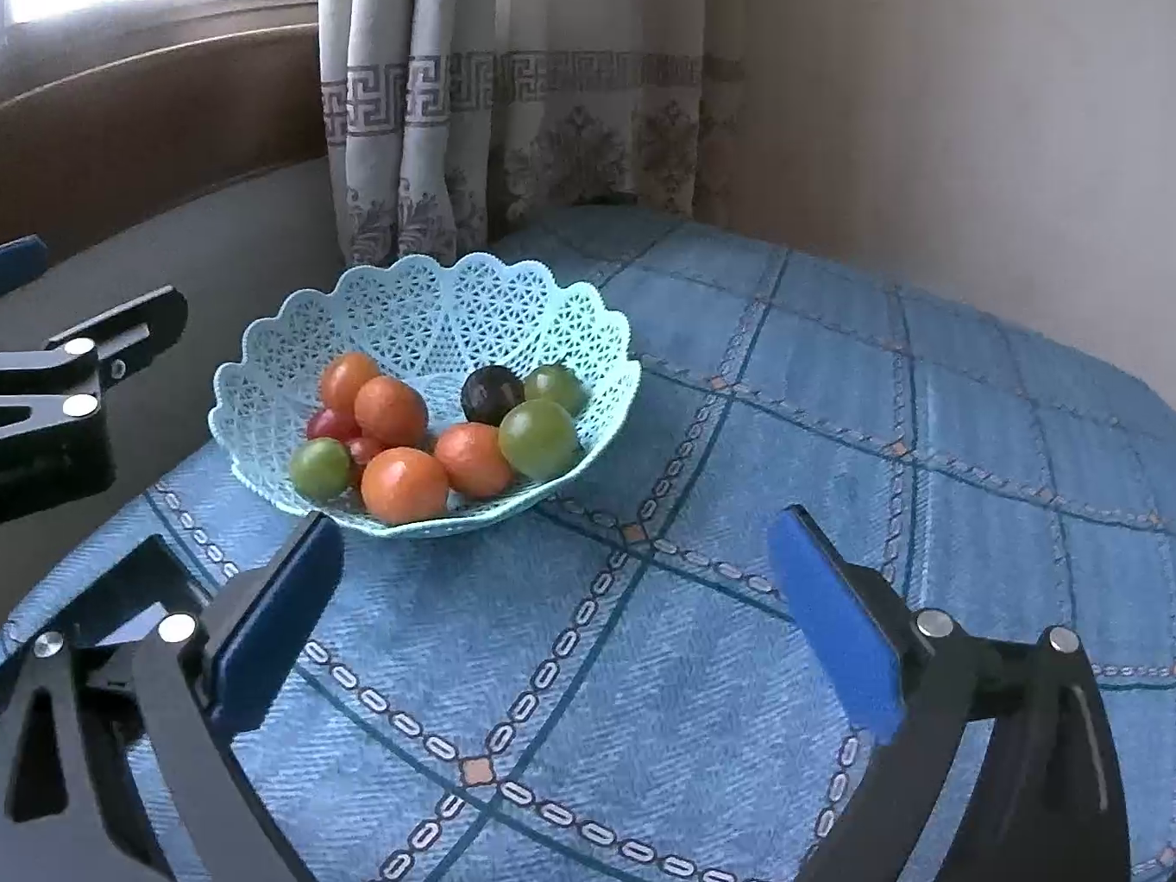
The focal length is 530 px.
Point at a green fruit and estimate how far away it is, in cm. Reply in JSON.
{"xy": [538, 441], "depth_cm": 22.0}
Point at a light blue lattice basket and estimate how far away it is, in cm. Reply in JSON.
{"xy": [423, 320], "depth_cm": 34.0}
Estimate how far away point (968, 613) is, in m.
0.18
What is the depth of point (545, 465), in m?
0.22
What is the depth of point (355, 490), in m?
0.23
